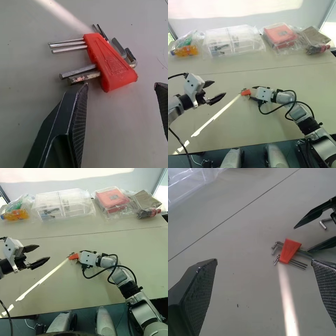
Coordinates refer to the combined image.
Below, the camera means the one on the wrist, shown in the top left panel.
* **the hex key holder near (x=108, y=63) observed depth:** 11.8 cm
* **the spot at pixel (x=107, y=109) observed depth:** 11.1 cm
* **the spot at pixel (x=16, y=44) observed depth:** 11.6 cm
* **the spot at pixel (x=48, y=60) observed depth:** 11.8 cm
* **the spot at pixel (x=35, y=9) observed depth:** 13.7 cm
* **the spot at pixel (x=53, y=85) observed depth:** 11.1 cm
